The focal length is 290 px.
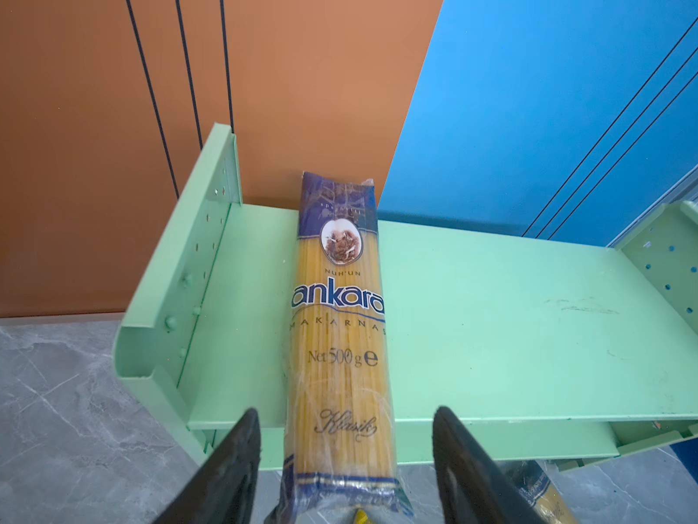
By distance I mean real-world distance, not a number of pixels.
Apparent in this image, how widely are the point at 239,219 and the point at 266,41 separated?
0.16m

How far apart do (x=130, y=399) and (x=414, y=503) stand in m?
0.42

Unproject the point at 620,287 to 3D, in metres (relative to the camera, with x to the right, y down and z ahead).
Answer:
(0.319, 0.028, 0.345)

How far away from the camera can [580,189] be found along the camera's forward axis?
51.4 cm

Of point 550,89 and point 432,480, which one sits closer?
point 550,89

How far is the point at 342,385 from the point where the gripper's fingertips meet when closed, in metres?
0.08

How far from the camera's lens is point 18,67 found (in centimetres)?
25.5

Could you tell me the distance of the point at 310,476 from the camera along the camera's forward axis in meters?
0.14

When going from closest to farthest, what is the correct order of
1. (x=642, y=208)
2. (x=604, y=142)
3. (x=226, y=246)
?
1. (x=226, y=246)
2. (x=604, y=142)
3. (x=642, y=208)

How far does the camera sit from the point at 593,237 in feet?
2.06

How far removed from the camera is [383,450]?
0.519 feet

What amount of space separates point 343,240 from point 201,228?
11.2cm

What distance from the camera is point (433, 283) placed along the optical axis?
0.947 ft

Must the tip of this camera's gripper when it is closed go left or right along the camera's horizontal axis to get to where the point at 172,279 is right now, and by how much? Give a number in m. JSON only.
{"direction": "left", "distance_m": 0.085}

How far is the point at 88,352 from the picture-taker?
44.4 cm

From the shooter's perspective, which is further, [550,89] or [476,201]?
[476,201]

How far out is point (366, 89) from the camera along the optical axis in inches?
12.76

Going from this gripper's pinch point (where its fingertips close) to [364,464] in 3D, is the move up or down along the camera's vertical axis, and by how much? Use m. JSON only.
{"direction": "down", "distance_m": 0.047}

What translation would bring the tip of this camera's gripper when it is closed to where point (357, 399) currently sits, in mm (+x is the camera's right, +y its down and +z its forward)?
(6, 25, 76)

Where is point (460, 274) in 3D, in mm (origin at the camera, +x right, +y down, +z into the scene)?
(115, 12, 304)

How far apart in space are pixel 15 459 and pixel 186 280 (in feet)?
1.33

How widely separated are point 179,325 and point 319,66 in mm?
264

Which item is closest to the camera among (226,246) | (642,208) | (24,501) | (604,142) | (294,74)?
(226,246)

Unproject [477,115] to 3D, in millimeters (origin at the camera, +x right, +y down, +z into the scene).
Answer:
(166, -177, 375)

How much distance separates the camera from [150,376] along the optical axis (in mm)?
127

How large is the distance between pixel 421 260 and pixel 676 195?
0.61m

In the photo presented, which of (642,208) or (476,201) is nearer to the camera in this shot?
(476,201)
